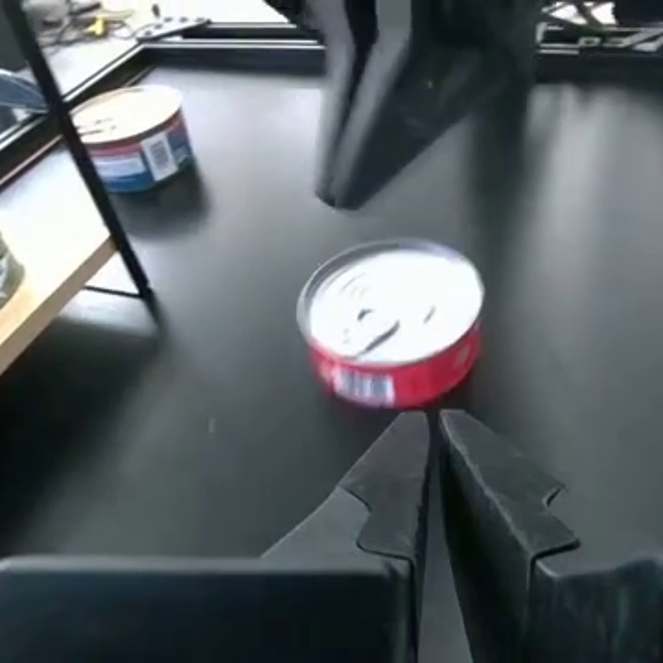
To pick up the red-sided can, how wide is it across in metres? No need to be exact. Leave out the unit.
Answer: 0.08
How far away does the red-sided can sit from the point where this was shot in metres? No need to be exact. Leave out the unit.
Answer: 0.26
